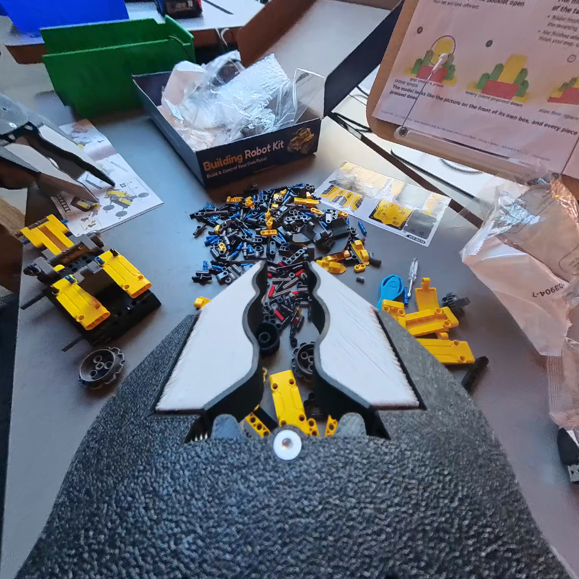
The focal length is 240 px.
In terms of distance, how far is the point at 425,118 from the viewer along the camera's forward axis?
34.5cm

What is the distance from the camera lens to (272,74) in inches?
18.57

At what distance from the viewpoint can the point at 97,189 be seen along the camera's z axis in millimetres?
390

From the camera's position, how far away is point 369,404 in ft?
0.209

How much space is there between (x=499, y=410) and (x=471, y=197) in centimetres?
33.0

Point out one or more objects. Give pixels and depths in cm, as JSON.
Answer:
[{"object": "black wheel hub", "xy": [267, 336], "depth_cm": 25.0}, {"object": "counter", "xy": [175, 257], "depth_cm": 32.0}, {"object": "grey toothed wheel", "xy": [304, 357], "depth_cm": 24.1}, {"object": "yellow panels", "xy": [429, 322], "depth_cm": 26.4}]

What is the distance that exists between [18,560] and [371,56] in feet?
2.274

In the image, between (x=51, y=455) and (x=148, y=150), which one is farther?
(x=148, y=150)

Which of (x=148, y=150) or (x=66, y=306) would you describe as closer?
(x=66, y=306)

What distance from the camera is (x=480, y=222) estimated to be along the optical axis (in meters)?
0.362

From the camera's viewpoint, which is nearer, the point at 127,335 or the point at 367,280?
the point at 127,335

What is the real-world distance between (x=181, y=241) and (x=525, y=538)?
0.366m

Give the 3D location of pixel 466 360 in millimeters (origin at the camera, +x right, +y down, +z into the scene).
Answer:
(175, 71, 241)

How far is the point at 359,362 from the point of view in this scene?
0.075 metres

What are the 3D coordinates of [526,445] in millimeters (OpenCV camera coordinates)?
(203, 134, 208)

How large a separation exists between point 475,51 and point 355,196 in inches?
8.41

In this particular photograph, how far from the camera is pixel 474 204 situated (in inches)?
15.15

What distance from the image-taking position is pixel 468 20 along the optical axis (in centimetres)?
29.8
